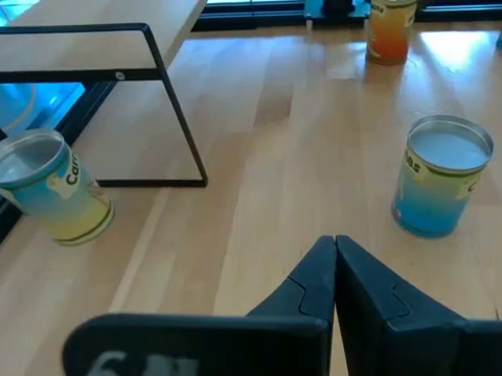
What distance separates the yellow can at [48, 188] from the camera? In mm, please. Number only.
290
Based on this photo, what's the distance between the yellow can at [48, 188] and the yellow-and-blue can at [441, 173]? In mm, please. Number only.
329
From the image, estimate how long the yellow-and-blue can at [441, 173] really is. In mm, please. Number only.
112
Check whether the width of the yellow can at [48, 188] is under 100 mm. Yes or no?
yes
